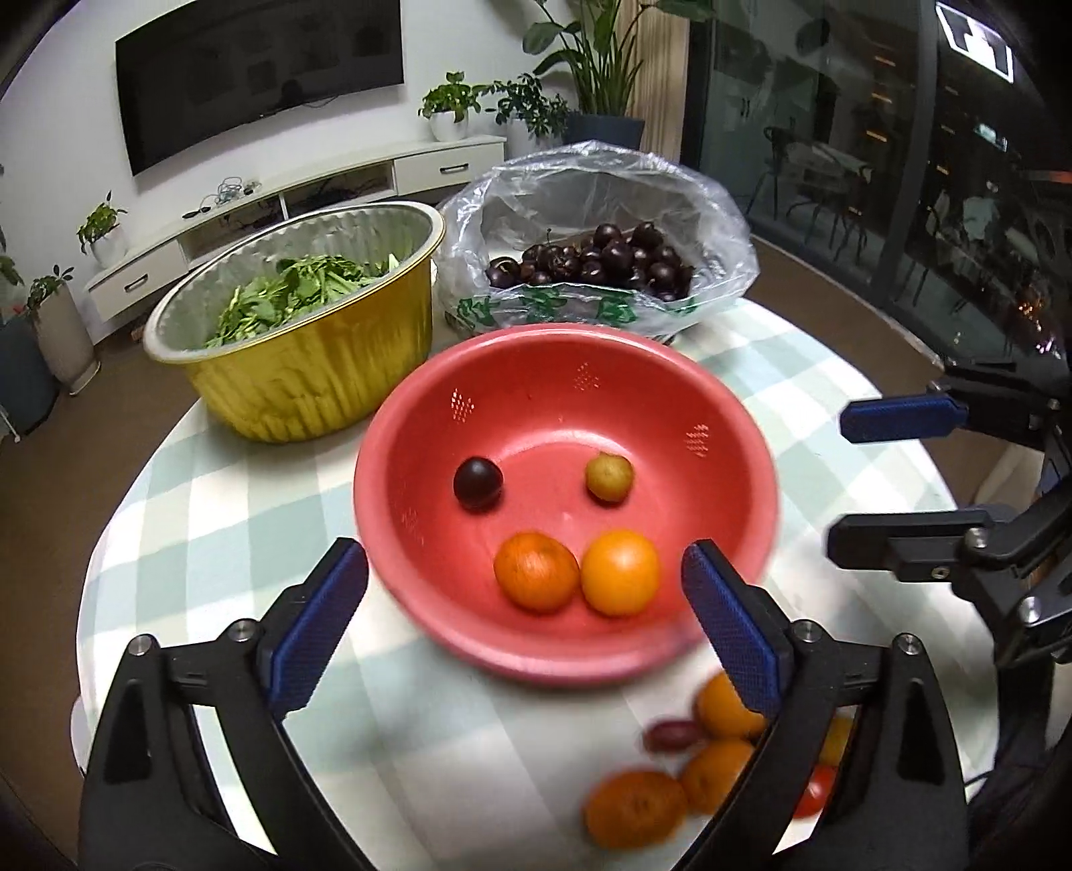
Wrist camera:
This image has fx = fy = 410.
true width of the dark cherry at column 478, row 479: 0.03 m
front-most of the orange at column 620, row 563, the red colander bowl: the orange
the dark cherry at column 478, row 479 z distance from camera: 0.21 m
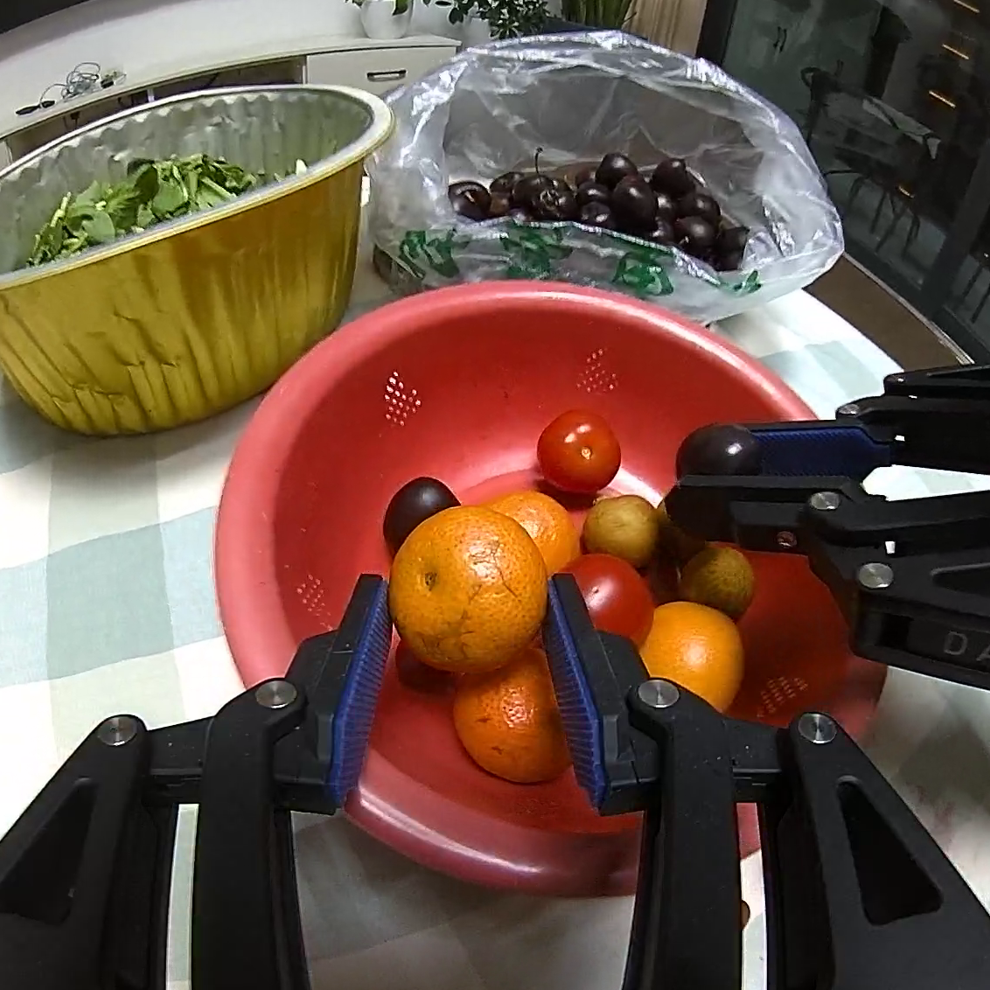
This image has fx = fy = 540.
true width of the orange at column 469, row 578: 0.03 m
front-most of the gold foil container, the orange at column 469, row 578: the orange
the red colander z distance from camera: 0.20 m
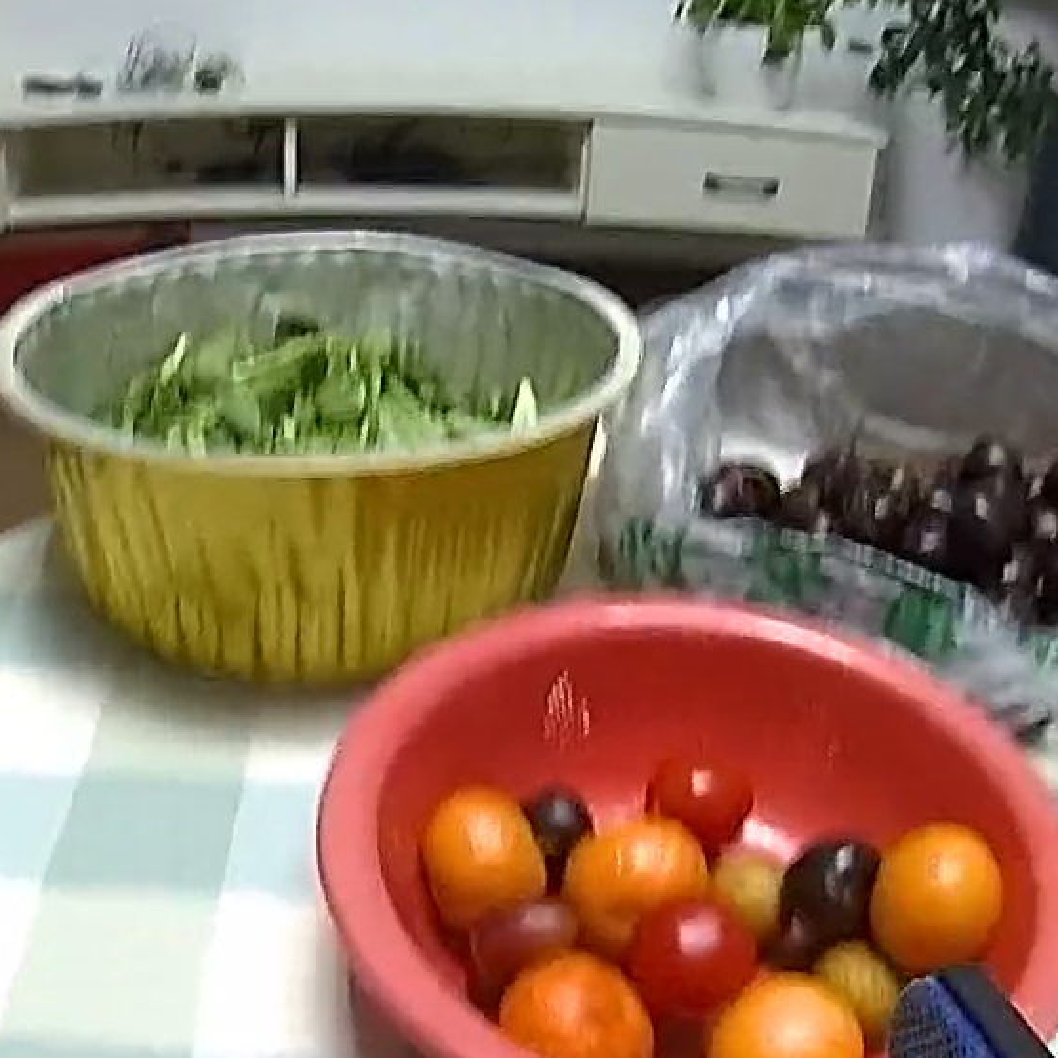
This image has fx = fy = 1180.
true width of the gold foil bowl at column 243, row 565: 0.18 m
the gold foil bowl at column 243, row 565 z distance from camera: 0.38 m
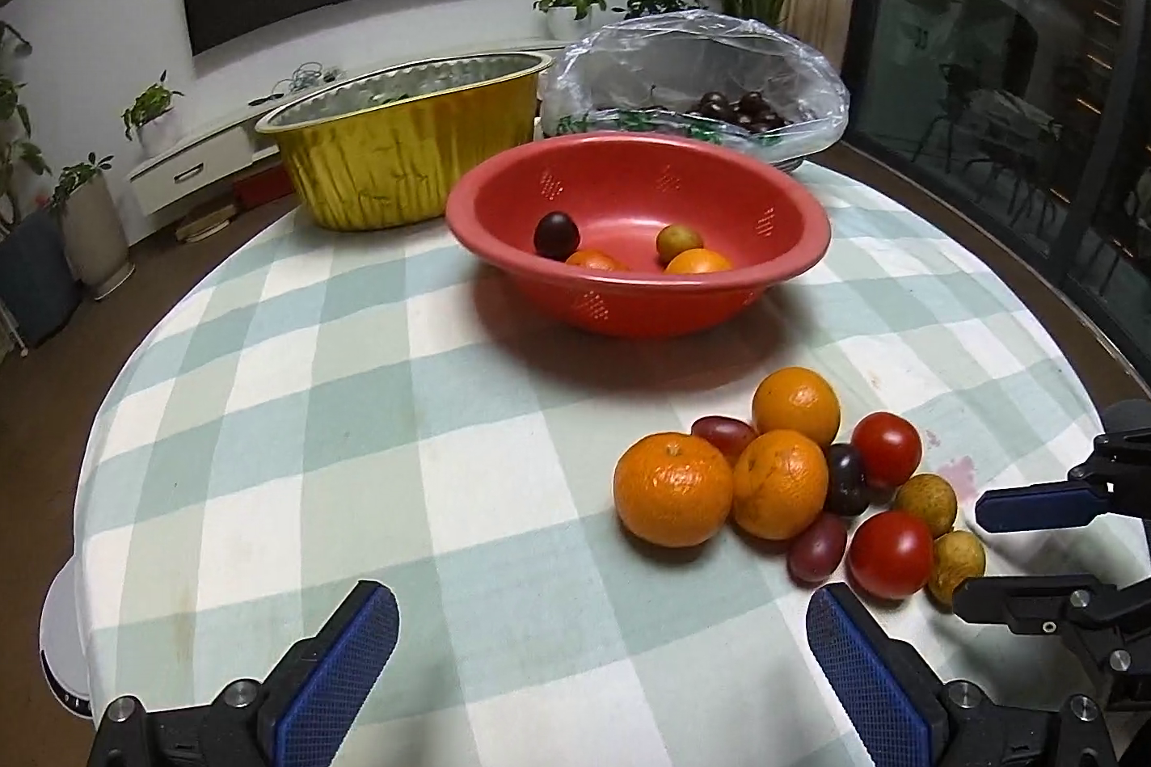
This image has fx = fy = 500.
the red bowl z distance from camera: 0.30 m
